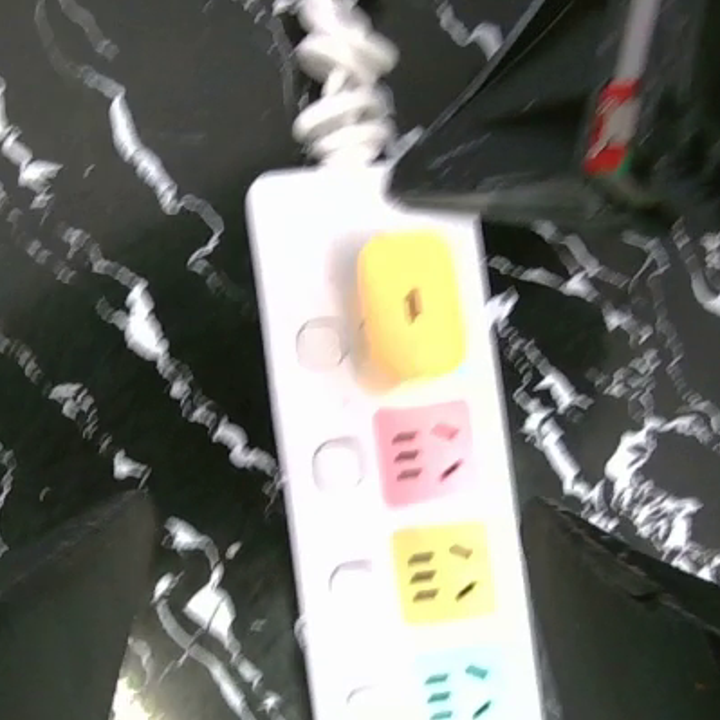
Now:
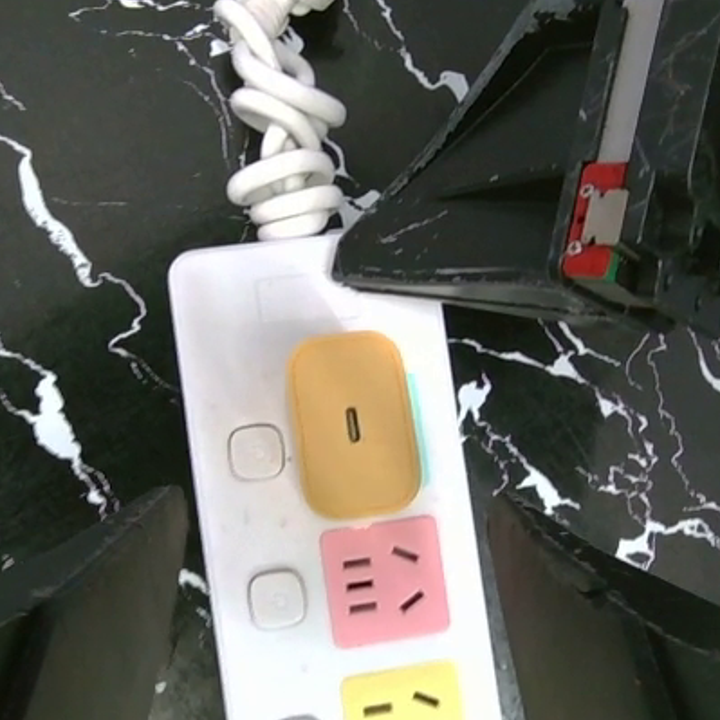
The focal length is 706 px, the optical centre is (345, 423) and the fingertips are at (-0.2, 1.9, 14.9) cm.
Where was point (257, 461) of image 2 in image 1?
[323, 350]
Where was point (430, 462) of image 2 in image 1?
[469, 344]
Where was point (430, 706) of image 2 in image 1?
[464, 557]
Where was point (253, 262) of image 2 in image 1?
[322, 182]
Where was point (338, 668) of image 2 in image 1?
[388, 523]
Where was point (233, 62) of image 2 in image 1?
[300, 14]
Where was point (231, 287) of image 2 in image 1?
[302, 204]
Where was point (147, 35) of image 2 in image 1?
out of view
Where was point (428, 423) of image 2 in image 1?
[467, 313]
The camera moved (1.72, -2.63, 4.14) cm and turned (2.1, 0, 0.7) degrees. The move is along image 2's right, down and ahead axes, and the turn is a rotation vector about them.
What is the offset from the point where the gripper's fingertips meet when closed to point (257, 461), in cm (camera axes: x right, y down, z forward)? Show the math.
Same point in image 1: (323, 350)
Lens distortion: small
Without the rotation = (323, 350) rotated by (-2.1, 0, -0.7) degrees = (322, 376)
Disparity in y = 376 - 461 = -85 px
Pixels from centre = 376 - 423 = -47 px
Depth = (focal length · move down - pixels from centre · move ahead) / disparity = (706 · (-2.63) - (-47) · 4.14) / (-85) = (-1856.78 - (-194.58)) / (-85) = -1662.2 / (-85) = 19.6 cm
Right of the camera = (x - centre x) · depth / focal length = (257 - 345) · 19.6 / 706 = -2.4 cm
Down from the camera = (y - centre y) · depth / focal length = (461 - 423) · 19.6 / 706 = 1.1 cm
Offset = (right, down, depth) - fingertips = (-2.4, 1.1, 19.6) - (-0.2, 1.9, 14.9) = (-2.2, -0.8, 4.7) cm
Between the fingers? no
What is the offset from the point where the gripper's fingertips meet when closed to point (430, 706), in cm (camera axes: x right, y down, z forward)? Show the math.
Same point in image 1: (464, 557)
Lens distortion: small
Without the rotation = (464, 557) rotated by (-2.1, 0, -0.7) degrees = (467, 583)
Disparity in y = 583 - 706 = -123 px
Pixels from centre = 583 - 423 = 160 px
Depth = (focal length · move down - pixels from centre · move ahead) / disparity = (706 · (-2.63) - 160 · 4.14) / (-123) = (-1856.78 - 662.4) / (-123) = -2519.18 / (-123) = 20.5 cm
Right of the camera = (x - centre x) · depth / focal length = (430 - 345) · 20.5 / 706 = 2.5 cm
Down from the camera = (y - centre y) · depth / focal length = (706 - 423) · 20.5 / 706 = 8.2 cm
Offset = (right, down, depth) - fingertips = (2.5, 8.2, 20.5) - (-0.2, 1.9, 14.9) = (2.7, 6.3, 5.6) cm
Between the fingers? no
